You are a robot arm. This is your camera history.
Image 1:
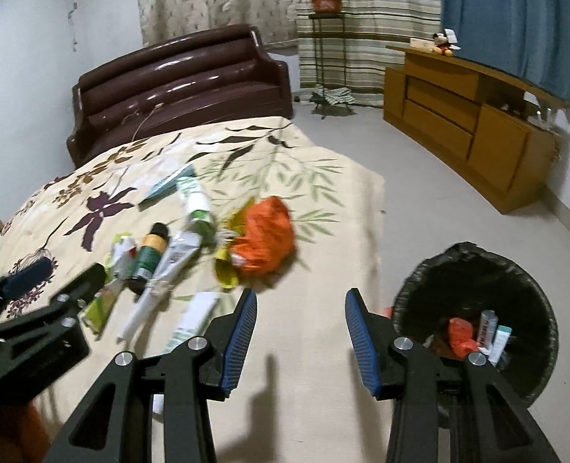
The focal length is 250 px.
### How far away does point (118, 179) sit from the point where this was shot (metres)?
0.346 m

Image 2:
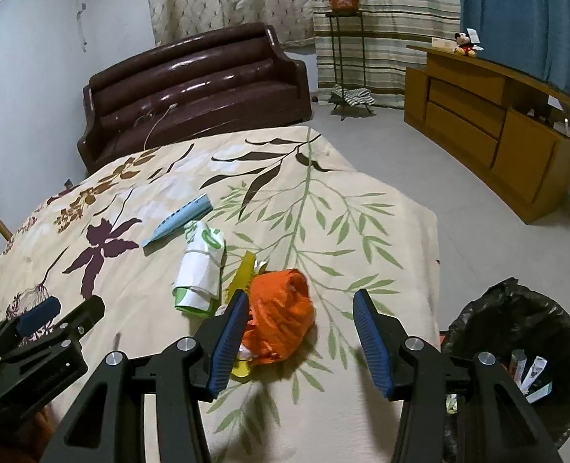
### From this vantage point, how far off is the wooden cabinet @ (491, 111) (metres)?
0.882 m

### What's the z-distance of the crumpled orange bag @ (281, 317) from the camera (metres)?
0.128 m

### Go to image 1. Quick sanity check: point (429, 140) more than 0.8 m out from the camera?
yes

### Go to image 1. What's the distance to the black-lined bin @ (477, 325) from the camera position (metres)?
0.287 m

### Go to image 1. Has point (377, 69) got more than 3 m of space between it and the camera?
no

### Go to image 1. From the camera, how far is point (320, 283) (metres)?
0.172 m

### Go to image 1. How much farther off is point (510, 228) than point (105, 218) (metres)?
0.632 m

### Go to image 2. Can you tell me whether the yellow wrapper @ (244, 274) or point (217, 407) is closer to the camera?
point (217, 407)

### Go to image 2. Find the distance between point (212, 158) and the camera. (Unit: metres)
0.386 m

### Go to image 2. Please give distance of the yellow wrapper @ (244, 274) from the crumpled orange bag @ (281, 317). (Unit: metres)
0.048 m

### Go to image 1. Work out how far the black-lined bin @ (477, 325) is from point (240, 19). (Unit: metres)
2.877 m

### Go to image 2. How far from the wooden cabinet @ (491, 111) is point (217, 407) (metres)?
1.528 m

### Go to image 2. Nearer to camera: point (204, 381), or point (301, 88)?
point (204, 381)

